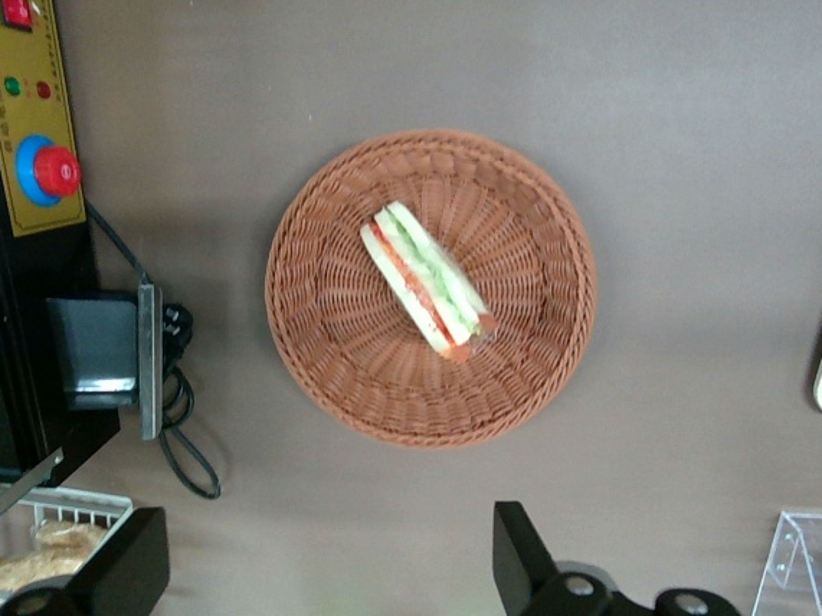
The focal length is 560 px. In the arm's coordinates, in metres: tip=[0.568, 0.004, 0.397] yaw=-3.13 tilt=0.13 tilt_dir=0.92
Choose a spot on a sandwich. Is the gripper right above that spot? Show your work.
Sandwich: pixel (423, 277)
Going straight down, the gripper lands at: (416, 292)
Error right in the image ≈ 0.005 m
Error up in the image ≈ 0.012 m
Image right, in the arm's axes = (cos(yaw), sin(yaw)) = (cos(-3.13), sin(-3.13)) = (-1.000, -0.012)
Image up, in the arm's axes = (-sin(yaw), cos(yaw)) = (0.012, -1.000)
Move = error right · image right + error up · image up = 0.005 · (-1.000, -0.012) + 0.012 · (0.012, -1.000) = (-0.005, -0.012) m
Target = tip + move = (0.568, 0.004) + (-0.005, -0.012) = (0.563, -0.008) m
Length of the move = √((-0.005)² + (-0.012)²) = 0.013 m
Lined up (within 0.02 m)? 0.013 < 0.02, so yes
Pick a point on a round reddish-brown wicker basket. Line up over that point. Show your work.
Round reddish-brown wicker basket: pixel (317, 346)
Going straight down, the gripper lands at: (416, 292)
Error right in the image ≈ -0.102 m
Error up in the image ≈ -0.070 m
Image right, in the arm's axes = (cos(yaw), sin(yaw)) = (cos(-3.13), sin(-3.13)) = (-1.000, -0.012)
Image up, in the arm's axes = (-sin(yaw), cos(yaw)) = (0.012, -1.000)
Move = error right · image right + error up · image up = -0.102 · (-1.000, -0.012) + (-0.070) · (0.012, -1.000) = (0.101, 0.071) m
Target = tip + move = (0.568, 0.004) + (0.101, 0.071) = (0.669, 0.075) m
Length of the move = √(0.101² + 0.071²) = 0.123 m
Lined up before moving (within 0.02 m)? 0.123 ≥ 0.02, so no
